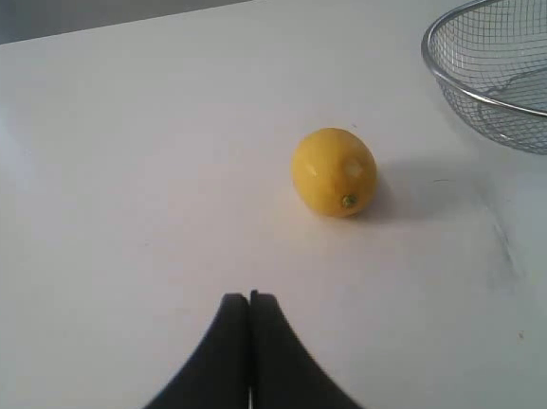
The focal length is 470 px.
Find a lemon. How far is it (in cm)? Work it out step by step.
Position in the image: (336, 171)
Endpoints: (334, 128), (334, 218)
Size in pixels = 218 - 128 = 90 px
Actual size ~ 5.9 cm
Distance from the camera = focal length * actual size / size in pixels = 470 * 5.9 / 90 = 30.8 cm
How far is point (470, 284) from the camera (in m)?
0.27
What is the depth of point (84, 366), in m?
0.25
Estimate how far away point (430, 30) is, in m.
0.36
